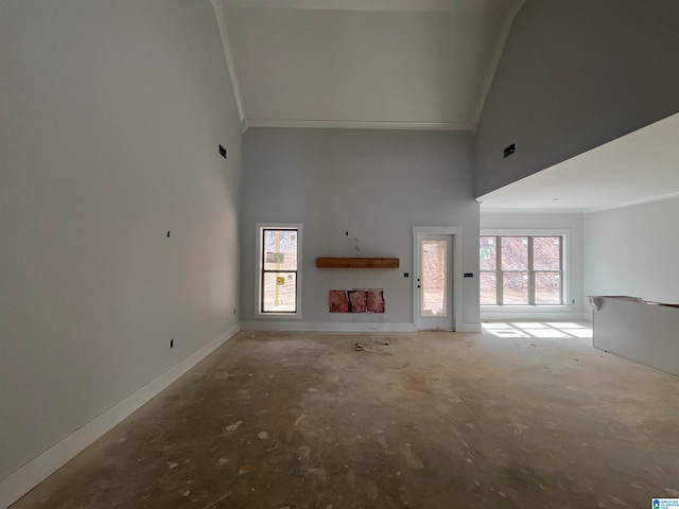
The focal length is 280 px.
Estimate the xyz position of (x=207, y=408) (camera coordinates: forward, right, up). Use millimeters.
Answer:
(2609, -1222, -1428)

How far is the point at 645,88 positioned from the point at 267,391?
437 centimetres

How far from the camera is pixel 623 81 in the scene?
8.29 ft

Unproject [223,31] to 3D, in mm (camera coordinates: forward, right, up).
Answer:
(4359, -1795, 3451)

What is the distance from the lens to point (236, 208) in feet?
17.3

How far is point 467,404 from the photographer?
272 cm

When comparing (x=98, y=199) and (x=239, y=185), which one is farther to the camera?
(x=239, y=185)

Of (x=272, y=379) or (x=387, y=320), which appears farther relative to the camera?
(x=387, y=320)

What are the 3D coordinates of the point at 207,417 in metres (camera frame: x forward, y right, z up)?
(2.46, -1.15, -1.42)

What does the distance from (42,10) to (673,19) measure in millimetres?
4404

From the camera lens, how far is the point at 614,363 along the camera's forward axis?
12.9ft

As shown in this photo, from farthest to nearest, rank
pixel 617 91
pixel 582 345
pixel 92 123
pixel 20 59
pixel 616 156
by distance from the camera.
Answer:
pixel 582 345 > pixel 616 156 > pixel 617 91 > pixel 92 123 > pixel 20 59

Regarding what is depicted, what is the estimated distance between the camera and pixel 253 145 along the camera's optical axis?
559cm

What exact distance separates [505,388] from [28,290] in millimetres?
4128

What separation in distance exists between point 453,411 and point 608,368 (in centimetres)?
276

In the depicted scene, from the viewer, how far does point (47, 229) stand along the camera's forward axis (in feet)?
5.88

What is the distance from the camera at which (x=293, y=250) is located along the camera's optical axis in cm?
566

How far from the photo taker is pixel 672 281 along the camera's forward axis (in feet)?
17.1

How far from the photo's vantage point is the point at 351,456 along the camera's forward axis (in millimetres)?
1961

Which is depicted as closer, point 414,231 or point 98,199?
point 98,199

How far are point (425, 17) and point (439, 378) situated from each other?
203 inches

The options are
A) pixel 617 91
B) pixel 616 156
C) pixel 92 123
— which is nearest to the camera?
pixel 92 123

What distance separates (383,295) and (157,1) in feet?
16.7
